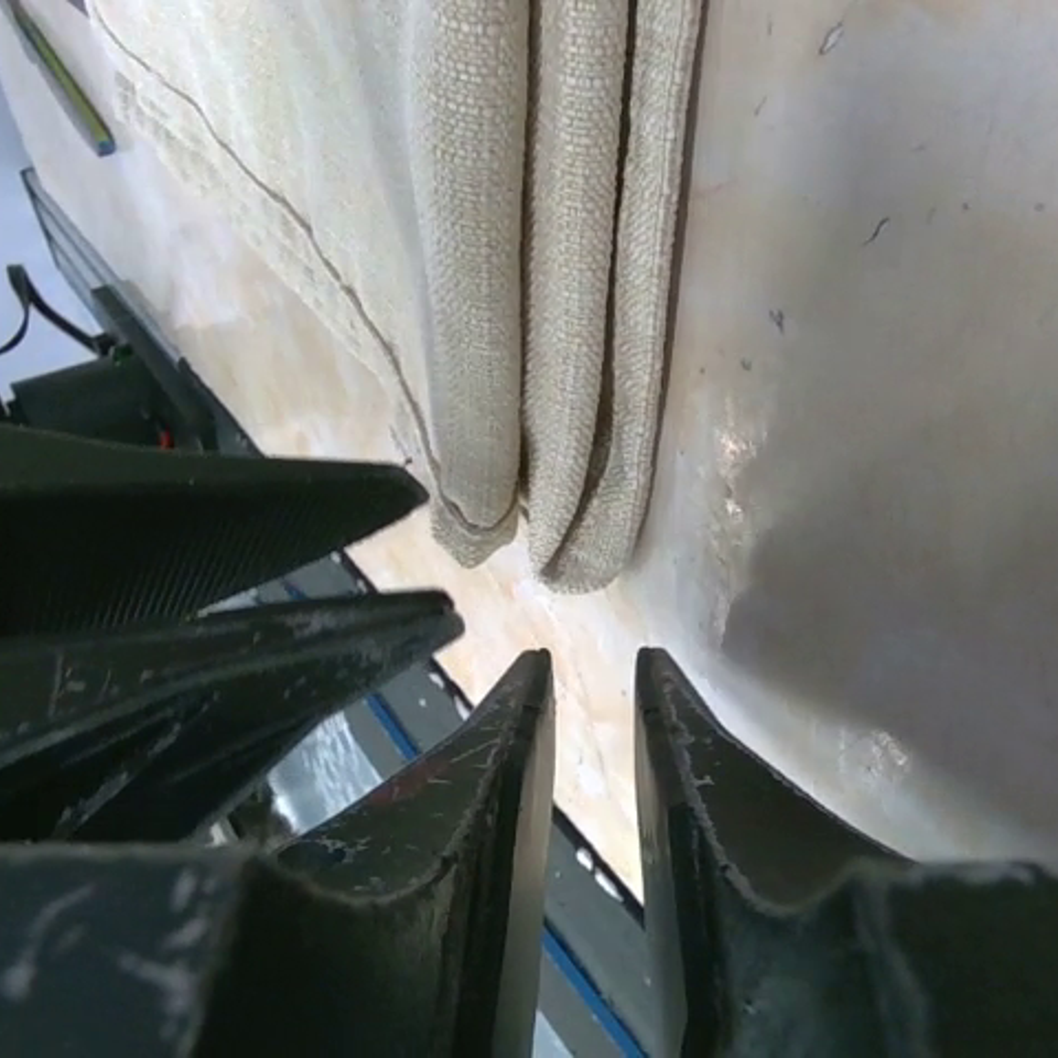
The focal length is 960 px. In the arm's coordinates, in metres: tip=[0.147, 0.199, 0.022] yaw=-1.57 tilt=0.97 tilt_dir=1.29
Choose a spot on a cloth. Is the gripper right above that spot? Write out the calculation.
Cloth: pixel (428, 153)
Going straight down, the gripper lands at: (672, 627)
Gap right in the image ≈ -0.023 m
Gap up in the image ≈ 0.073 m
Image right, in the arm's axes = (cos(yaw), sin(yaw)) = (cos(-1.57), sin(-1.57)) = (0.001, -1.000)
Image up, in the arm's axes = (-sin(yaw), cos(yaw)) = (1.000, 0.001)
Move = gap right * image right + gap up * image up = -0.023 * (0.001, -1.000) + 0.073 * (1.000, 0.001) = (0.073, 0.023) m
Target = tip + move = (0.147, 0.199) + (0.073, 0.023) = (0.220, 0.222) m
Length of the move = sqrt(0.073^2 + 0.023^2) = 0.077 m
Lined up (within 0.02 m)? 0.077 >= 0.02, so no
